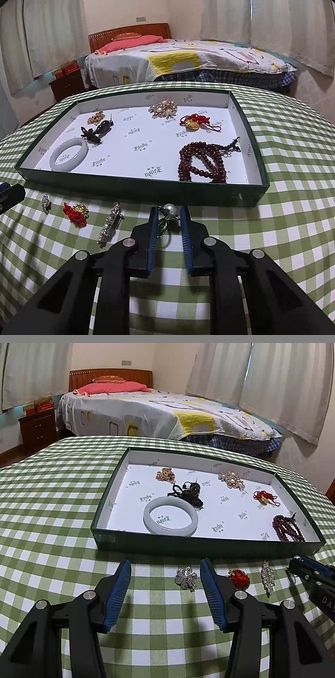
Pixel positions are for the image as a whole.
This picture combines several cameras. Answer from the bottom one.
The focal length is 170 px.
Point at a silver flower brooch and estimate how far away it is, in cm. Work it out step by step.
Pixel: (186, 577)
Opposite edges: (175, 575), (195, 580)
Size in pixels = sqrt((195 - 175)^2 + (580 - 575)^2) = 21 px
Actual size: about 2.0 cm
Distance from the camera = focal length * actual size / size in pixels = 170 * 2.0 / 21 = 16.2 cm
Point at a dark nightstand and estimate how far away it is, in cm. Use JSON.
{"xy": [37, 428], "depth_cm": 130.8}
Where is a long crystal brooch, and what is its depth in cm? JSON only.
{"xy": [268, 577], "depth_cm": 16.5}
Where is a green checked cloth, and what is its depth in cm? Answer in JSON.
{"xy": [28, 508], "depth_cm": 20.0}
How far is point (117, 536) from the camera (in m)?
0.154
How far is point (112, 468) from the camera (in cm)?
30.0
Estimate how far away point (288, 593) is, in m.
0.155
